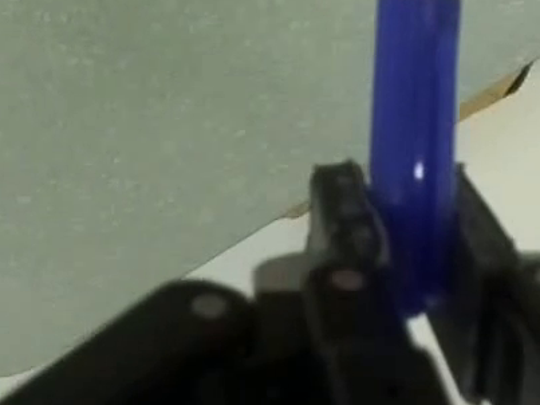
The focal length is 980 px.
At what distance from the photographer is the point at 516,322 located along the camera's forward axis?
123mm

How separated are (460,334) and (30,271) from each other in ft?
1.73

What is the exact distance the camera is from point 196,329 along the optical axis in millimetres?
116

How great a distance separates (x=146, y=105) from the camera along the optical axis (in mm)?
505

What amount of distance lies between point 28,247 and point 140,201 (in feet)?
0.27

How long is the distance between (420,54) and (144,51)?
33.5 centimetres

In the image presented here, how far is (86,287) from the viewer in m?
0.67

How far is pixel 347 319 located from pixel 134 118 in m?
0.40

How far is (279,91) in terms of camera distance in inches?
20.13

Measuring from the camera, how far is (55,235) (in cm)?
60.4

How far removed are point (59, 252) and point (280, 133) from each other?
176 millimetres

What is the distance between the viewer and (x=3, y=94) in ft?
1.58

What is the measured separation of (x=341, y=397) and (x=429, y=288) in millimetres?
58

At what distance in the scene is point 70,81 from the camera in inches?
18.88

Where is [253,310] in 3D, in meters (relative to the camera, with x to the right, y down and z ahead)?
(-0.002, 0.013, 0.123)

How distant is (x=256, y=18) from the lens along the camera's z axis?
0.46 m

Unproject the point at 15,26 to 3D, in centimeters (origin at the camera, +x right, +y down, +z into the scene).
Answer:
(-11.7, -8.1, 44.0)

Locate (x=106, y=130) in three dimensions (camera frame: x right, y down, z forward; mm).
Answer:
(-88, -38, 519)
